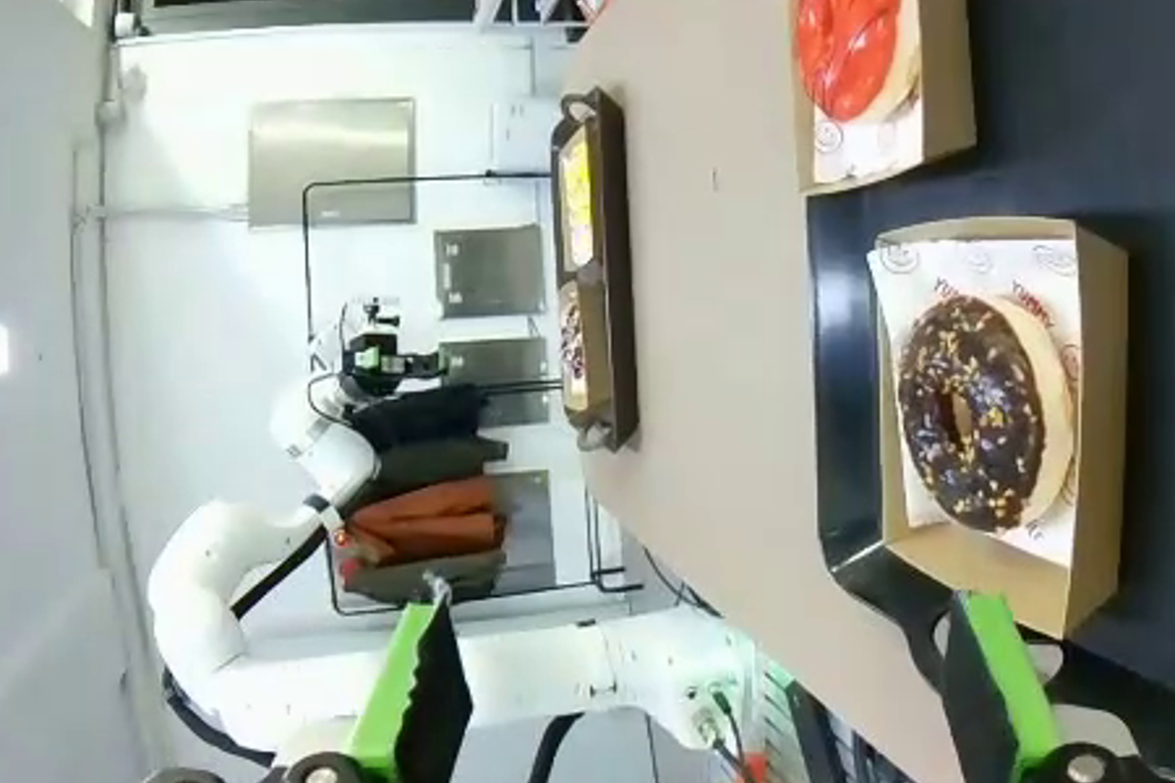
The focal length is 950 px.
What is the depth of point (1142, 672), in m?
0.309
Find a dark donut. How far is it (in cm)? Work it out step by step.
Position in the image: (977, 463)
Opposite edges: (951, 299), (993, 530)
Size in the image = √((993 - 951)² + (530 - 299)²) = 235 px
Actual size ≈ 9.2 cm
Distance from the camera = focal length · actual size / size in the image = 950 · 9.2 / 235 = 37.2 cm
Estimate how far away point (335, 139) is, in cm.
409.7
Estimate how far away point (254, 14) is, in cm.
396.7
